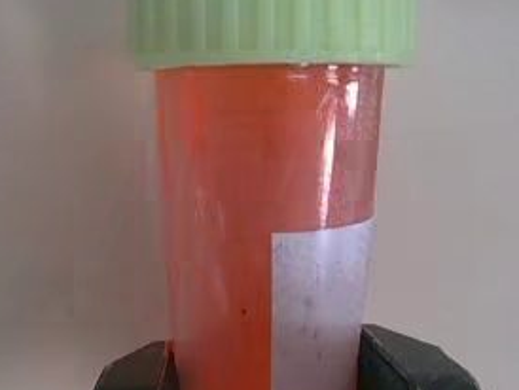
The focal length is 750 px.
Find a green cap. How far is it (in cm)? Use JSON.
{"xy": [243, 2], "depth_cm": 7.5}
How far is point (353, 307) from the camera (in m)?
0.089
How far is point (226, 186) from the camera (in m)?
0.082
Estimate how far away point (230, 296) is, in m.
0.085
